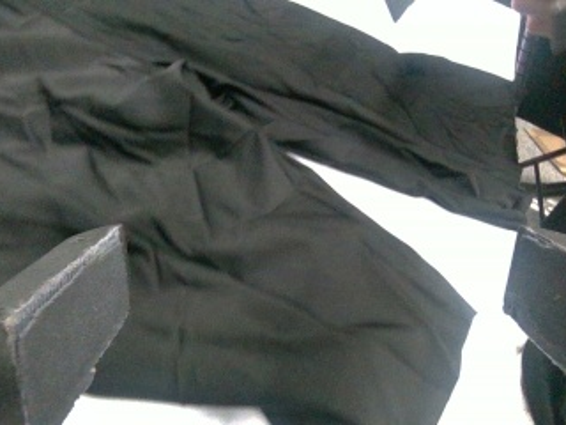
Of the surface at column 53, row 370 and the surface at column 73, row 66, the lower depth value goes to the surface at column 53, row 370.
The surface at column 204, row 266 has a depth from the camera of seventeen centimetres.
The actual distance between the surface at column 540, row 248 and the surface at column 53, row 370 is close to nine centimetres.
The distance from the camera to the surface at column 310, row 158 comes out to twenty-three centimetres.
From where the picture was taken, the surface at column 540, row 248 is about eight centimetres away.
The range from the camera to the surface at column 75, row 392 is seven centimetres.
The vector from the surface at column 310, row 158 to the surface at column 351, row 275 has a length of eight centimetres.
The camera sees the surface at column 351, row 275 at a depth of nineteen centimetres.
